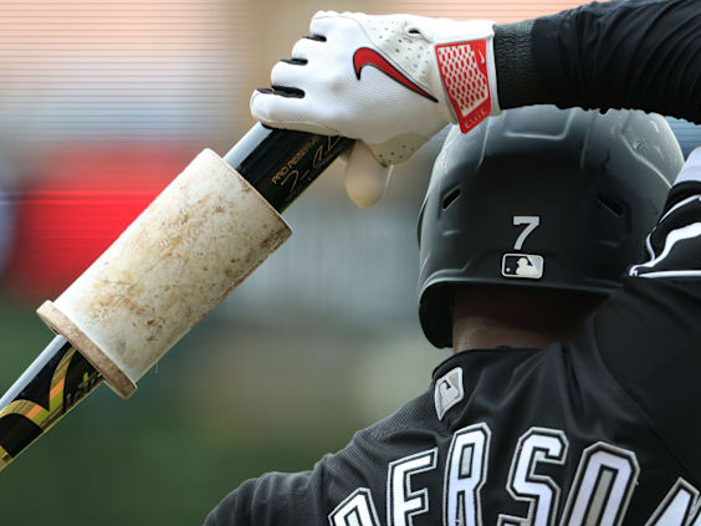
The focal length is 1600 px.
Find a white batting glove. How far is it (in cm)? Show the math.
Position in the image: (382, 83)
Edges: (250, 103), (494, 69)
Apparent size = sqrt((494 - 250)^2 + (103 - 69)^2) = 246 px
Physical size ≈ 19.4 cm
Distance = focal length * physical size / apparent size = 1600 * 19.4 / 246 = 126.2 cm
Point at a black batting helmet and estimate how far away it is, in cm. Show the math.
Position in the image: (541, 203)
Edges: (419, 260), (675, 141)
Apparent size = sqrt((675 - 419)^2 + (260 - 141)^2) = 282 px
Physical size ≈ 24.0 cm
Distance = focal length * physical size / apparent size = 1600 * 24.0 / 282 = 136.2 cm
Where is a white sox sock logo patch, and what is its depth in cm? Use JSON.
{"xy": [682, 241], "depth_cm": 118.5}
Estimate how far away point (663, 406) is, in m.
1.170
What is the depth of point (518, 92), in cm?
125.4
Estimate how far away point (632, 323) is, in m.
1.186
